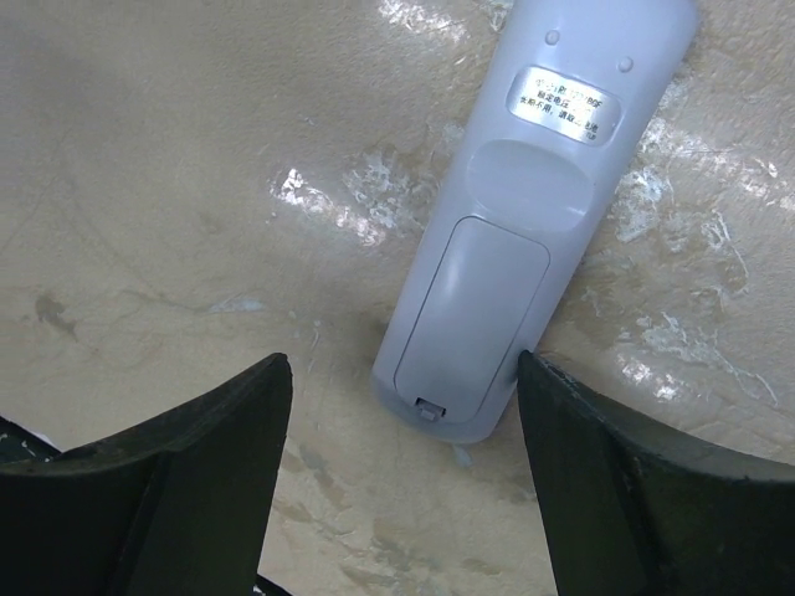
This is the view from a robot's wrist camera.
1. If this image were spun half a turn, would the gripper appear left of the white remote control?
no
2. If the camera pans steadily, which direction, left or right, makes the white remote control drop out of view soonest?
left
